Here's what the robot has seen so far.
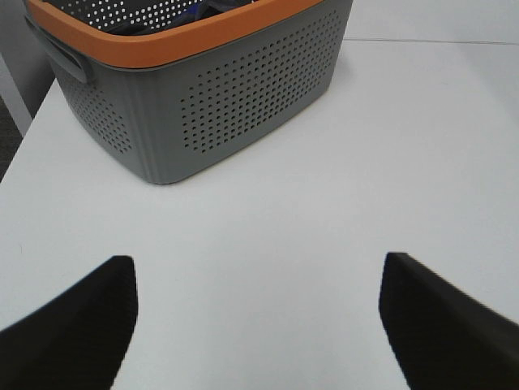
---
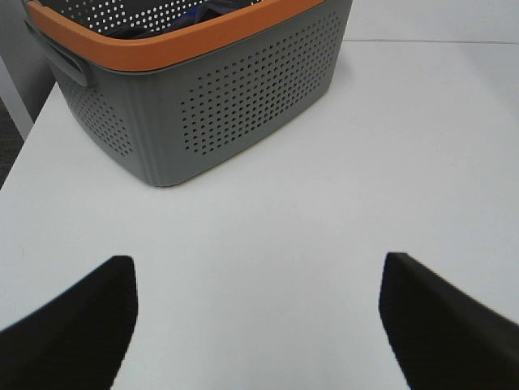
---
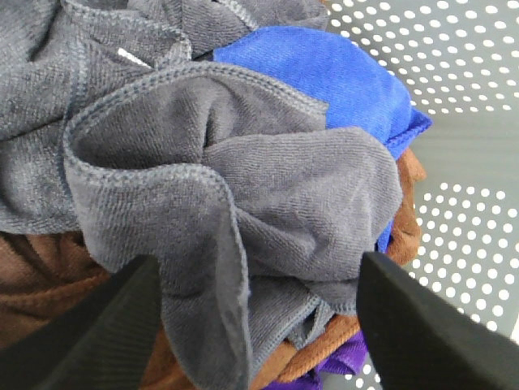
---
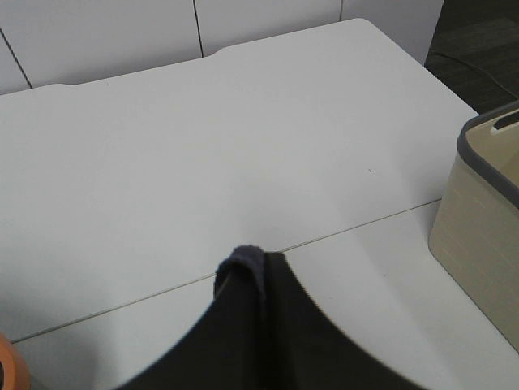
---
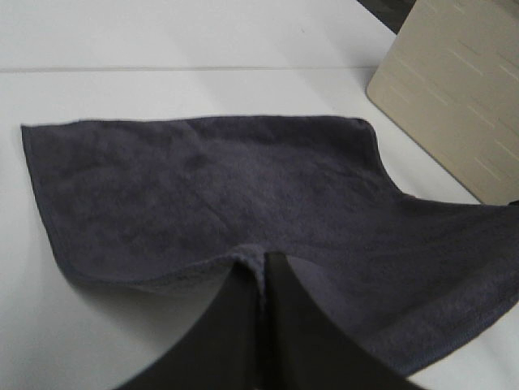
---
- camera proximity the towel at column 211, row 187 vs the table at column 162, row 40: the towel
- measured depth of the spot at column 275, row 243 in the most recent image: 0.33 m
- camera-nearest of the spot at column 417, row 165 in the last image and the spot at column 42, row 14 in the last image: the spot at column 42, row 14 in the last image
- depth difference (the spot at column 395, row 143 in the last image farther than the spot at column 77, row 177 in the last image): 0.22 m
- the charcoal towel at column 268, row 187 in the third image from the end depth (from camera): 0.19 m
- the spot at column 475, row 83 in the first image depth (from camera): 0.64 m
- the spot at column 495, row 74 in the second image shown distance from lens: 0.66 m
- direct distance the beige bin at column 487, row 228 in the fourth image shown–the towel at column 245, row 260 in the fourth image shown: 0.44 m
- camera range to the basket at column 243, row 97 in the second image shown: 0.44 m
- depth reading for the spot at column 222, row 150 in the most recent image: 0.38 m
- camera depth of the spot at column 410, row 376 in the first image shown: 0.10 m
